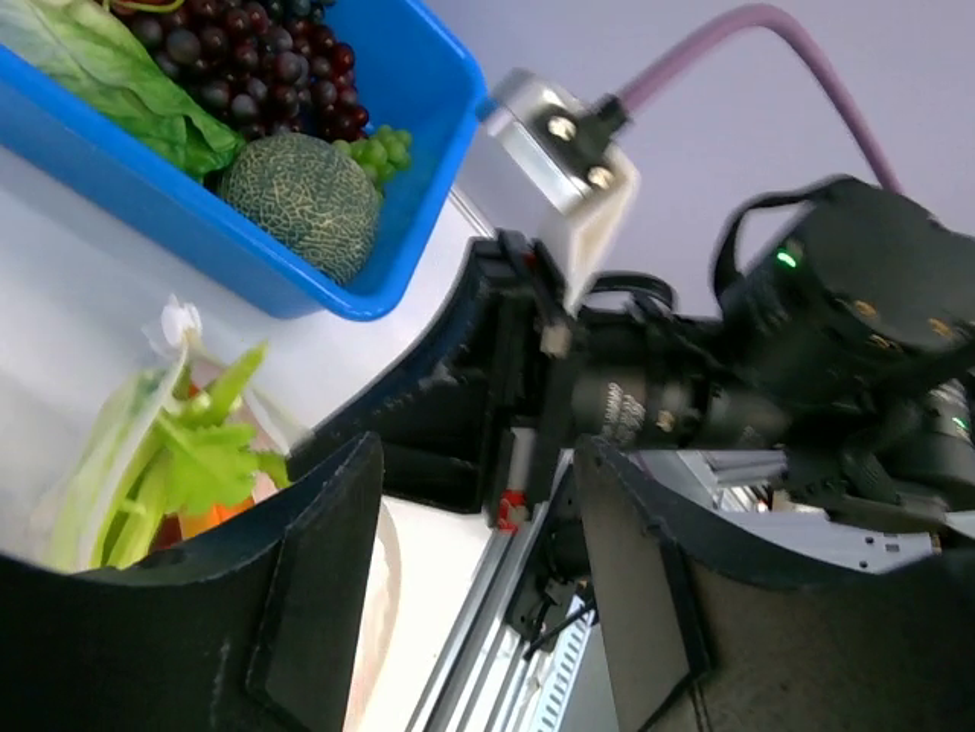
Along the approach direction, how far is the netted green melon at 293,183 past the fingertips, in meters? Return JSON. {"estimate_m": 0.266}
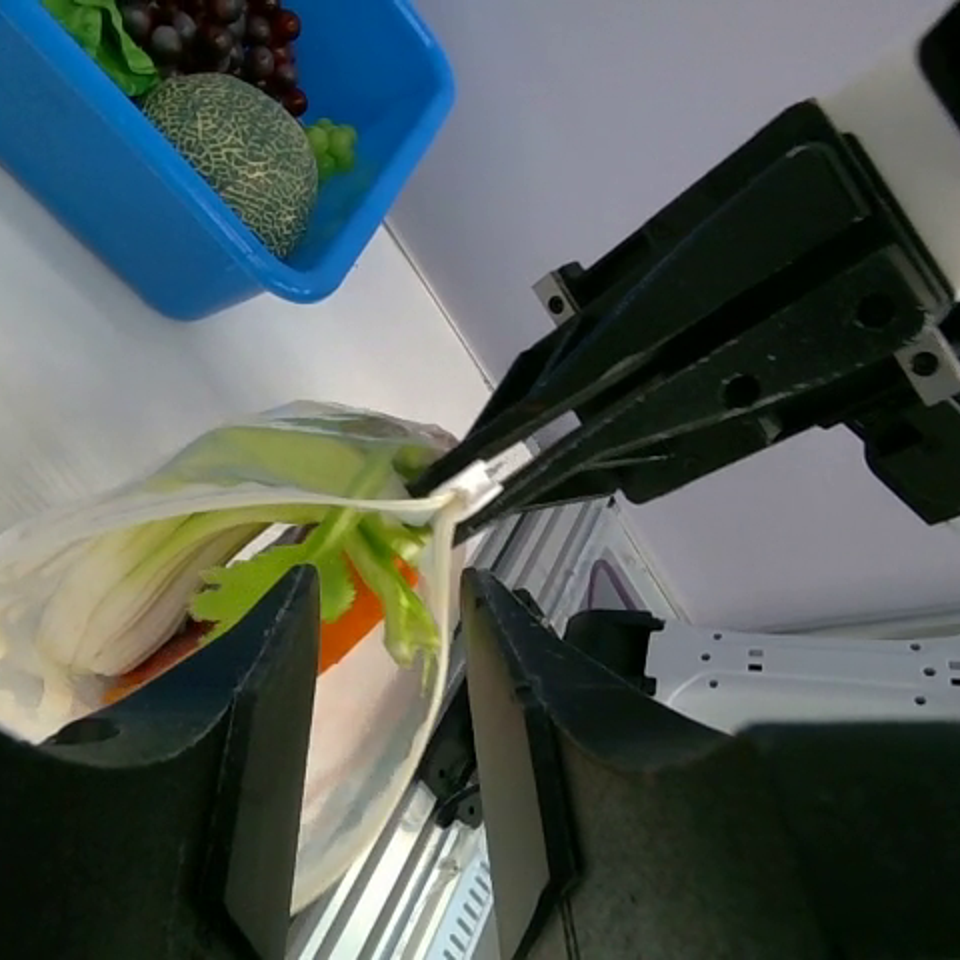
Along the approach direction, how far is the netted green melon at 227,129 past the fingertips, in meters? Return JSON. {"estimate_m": 0.328}
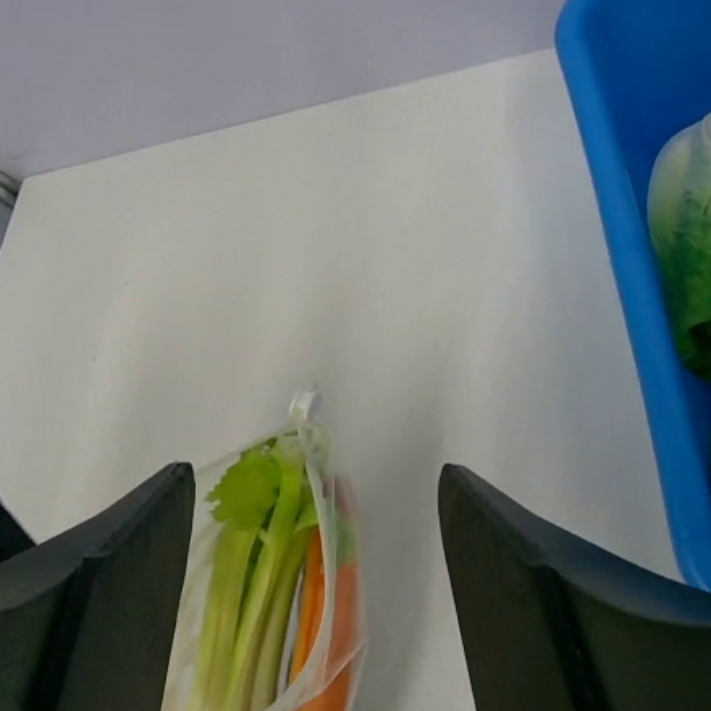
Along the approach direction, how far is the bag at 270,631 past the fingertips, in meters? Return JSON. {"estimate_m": 0.031}
